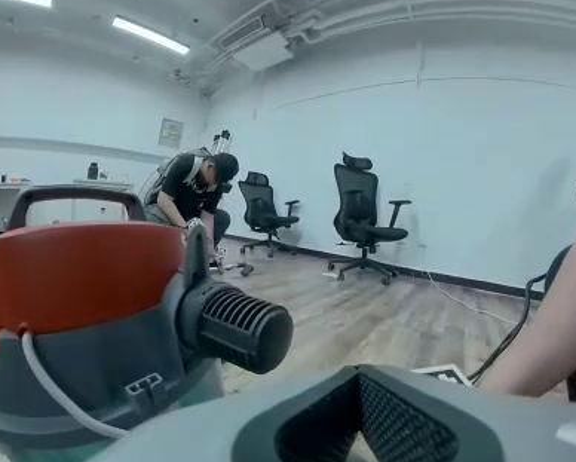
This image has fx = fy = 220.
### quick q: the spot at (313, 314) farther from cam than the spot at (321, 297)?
no

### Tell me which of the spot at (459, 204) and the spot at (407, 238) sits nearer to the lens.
Should be the spot at (459, 204).

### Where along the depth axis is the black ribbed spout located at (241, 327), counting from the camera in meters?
Approximately 0.15 m.

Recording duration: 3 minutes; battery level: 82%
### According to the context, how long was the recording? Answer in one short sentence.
The recording lasted 3 minutes.

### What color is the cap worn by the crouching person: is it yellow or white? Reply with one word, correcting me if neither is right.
Black

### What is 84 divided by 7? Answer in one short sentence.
84 divided by 7 is 12.

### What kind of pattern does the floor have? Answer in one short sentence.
It has a wood-grain plank pattern.

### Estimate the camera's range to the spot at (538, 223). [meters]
1.19 m from the camera.

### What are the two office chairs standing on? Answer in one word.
Floor

